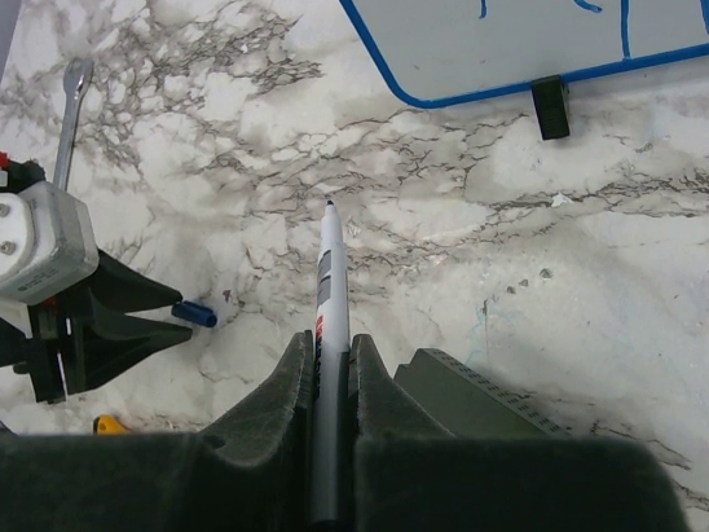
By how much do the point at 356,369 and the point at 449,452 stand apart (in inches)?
3.13

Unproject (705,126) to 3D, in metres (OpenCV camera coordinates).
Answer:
(0.156, -0.062, 0.222)

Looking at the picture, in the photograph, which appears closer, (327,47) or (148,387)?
(327,47)

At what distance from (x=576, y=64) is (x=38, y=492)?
25.6 cm

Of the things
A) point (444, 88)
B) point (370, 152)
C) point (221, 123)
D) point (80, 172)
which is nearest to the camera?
point (444, 88)

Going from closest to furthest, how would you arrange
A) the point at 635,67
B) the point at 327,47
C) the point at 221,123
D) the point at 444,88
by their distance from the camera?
1. the point at 635,67
2. the point at 444,88
3. the point at 327,47
4. the point at 221,123

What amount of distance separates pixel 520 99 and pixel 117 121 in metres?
0.39

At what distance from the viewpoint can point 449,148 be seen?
0.29 meters

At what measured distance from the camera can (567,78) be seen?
0.24 metres

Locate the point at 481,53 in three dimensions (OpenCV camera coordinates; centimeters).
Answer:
(6.0, -10.0, 24.0)

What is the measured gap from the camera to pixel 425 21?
0.771 ft

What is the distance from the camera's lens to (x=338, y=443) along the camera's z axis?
0.332ft

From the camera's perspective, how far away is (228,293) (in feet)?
1.22

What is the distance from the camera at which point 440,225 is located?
0.939 ft

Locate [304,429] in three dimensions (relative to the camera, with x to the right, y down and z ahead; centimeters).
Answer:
(-0.9, 3.0, 9.4)

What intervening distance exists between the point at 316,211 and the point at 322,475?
255mm

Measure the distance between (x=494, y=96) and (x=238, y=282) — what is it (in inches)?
8.38

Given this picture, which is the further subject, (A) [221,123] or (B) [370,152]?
(A) [221,123]

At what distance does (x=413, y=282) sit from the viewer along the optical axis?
0.951ft

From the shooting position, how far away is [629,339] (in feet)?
0.74

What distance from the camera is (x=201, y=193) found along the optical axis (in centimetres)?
40.7

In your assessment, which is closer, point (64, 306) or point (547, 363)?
point (547, 363)

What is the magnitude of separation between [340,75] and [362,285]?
0.477ft
